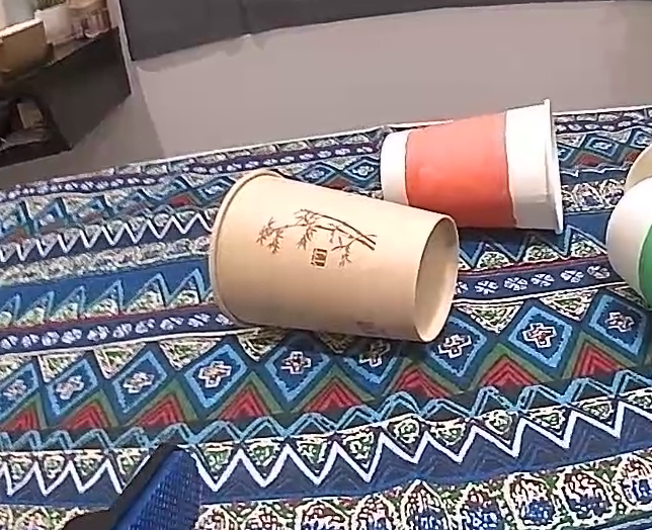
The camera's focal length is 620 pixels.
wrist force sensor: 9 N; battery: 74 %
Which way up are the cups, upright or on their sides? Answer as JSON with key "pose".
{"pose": "on their sides"}
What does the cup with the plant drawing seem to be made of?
It seems to be made of paper.
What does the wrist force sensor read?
The wrist force sensor reads 9 N.
From the camera, how far is point 233,300? Reply in plain English.
255mm from the camera.
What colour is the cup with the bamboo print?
Light tan
What is the distance between the camera and the red-banded cup at 475,168? Reply in plain English.
Maybe 299mm.
